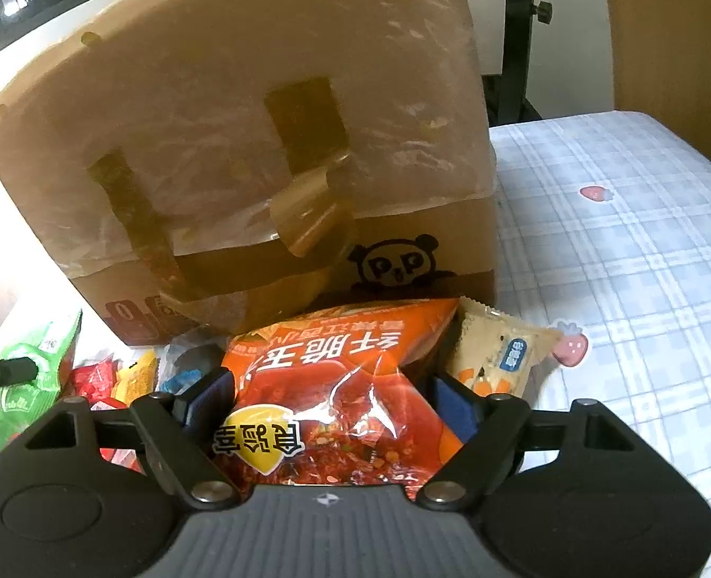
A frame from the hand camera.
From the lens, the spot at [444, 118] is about 5.9 inches away.
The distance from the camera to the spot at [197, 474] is 2.4 inches.
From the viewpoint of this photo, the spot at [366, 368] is 4.8 inches away.
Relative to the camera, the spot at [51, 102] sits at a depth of 5.6 inches.
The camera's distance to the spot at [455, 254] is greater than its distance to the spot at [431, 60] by 2.7 inches.
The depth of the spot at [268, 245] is 7.6 inches.
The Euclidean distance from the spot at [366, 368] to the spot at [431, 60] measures 4.5 inches.
